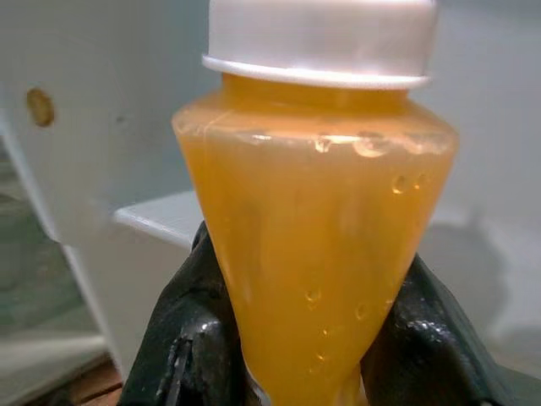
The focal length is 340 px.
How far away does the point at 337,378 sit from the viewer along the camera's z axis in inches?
2.38

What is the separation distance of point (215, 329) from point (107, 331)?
0.281 meters

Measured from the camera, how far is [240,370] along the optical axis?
0.062m

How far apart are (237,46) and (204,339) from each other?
5.0 centimetres

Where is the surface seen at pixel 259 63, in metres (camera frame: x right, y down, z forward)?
(-0.002, -0.023, 0.057)

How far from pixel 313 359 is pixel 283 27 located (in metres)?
0.056

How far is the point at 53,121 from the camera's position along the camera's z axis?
0.183 metres

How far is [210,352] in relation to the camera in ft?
0.185

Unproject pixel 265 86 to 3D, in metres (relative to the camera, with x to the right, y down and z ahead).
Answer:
(-0.001, -0.020, 0.058)

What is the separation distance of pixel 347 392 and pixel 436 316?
0.022 m

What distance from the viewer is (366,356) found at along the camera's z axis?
0.064m

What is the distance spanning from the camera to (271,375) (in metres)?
0.060

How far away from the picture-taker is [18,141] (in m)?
0.180

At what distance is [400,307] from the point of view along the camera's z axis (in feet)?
0.190

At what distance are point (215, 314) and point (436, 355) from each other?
3.8 cm

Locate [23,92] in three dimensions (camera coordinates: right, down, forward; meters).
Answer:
(-0.129, -0.057, 0.175)

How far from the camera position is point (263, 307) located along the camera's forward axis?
5.7cm
